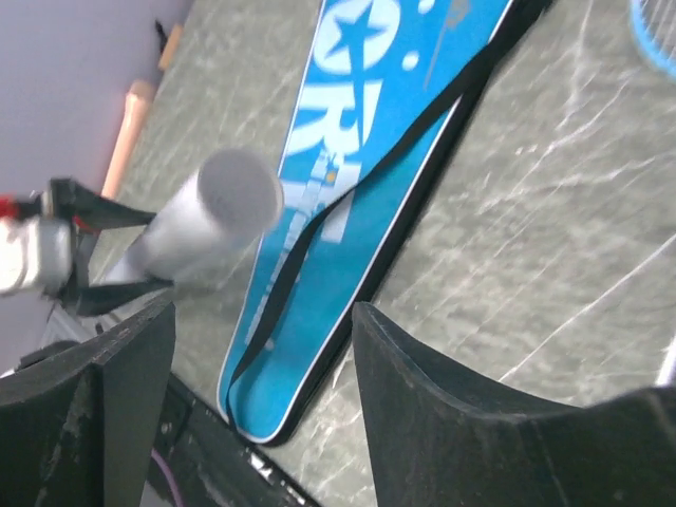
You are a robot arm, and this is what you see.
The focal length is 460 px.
**Question:** Suppose a depth sensor read the black strap @ <281, 290> as exactly as far away as the white tube @ <222, 210>, and the reading for the white tube @ <222, 210> was accurate. Was the reading for the black strap @ <281, 290> too low or too high?
**Answer:** Too low

**Question:** Does reaching the black strap @ <281, 290> with the camera take a longer move than reaching the white tube @ <222, 210>?
**Answer:** Yes

